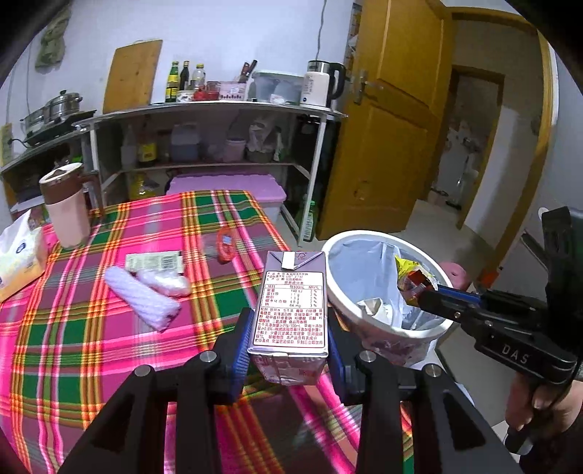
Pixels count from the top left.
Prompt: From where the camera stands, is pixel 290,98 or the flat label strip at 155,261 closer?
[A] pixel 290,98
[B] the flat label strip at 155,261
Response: B

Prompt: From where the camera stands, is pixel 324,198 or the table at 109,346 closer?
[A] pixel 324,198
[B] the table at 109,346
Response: B

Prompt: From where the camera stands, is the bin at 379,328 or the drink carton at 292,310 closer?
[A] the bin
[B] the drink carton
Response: B

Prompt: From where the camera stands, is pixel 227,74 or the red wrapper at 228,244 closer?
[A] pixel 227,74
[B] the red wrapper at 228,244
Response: B

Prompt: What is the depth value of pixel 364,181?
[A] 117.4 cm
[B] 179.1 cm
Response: A

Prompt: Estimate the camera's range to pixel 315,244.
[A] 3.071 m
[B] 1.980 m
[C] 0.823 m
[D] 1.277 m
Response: D

